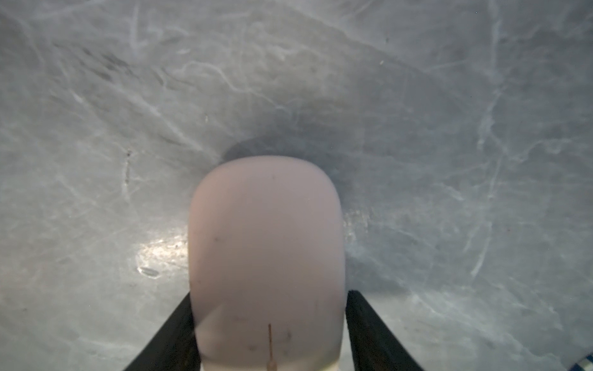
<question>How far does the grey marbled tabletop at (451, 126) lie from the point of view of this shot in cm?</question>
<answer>The grey marbled tabletop at (451, 126) sits 9 cm from the camera.</answer>
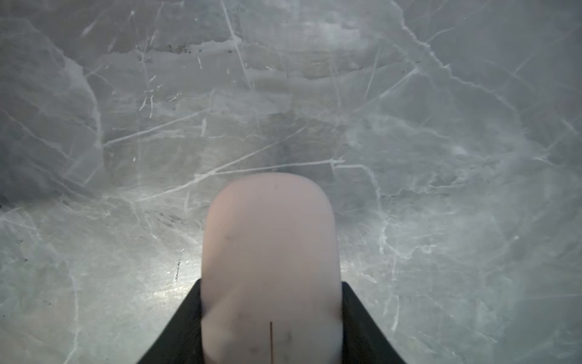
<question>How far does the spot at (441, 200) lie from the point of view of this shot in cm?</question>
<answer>The spot at (441, 200) sits 14 cm from the camera.</answer>
